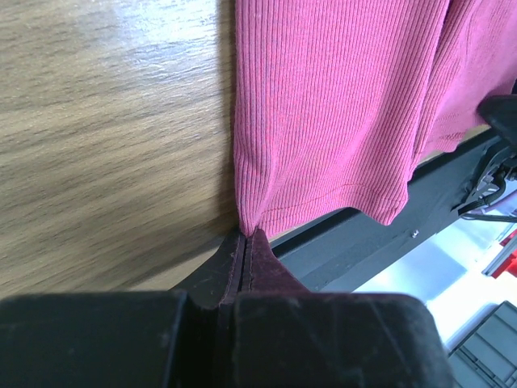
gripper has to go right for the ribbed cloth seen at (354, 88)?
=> Yes
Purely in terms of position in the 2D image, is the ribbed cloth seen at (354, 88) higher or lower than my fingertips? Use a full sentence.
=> The ribbed cloth seen at (354, 88) is higher in the 2D image.
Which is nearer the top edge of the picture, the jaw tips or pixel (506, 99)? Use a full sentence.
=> Pixel (506, 99) is closer to the top edge than the jaw tips.
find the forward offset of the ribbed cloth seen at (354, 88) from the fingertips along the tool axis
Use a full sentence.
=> Projected onto the approach axis, the distance from the fingertips to the ribbed cloth seen at (354, 88) comes to 1.3 in.
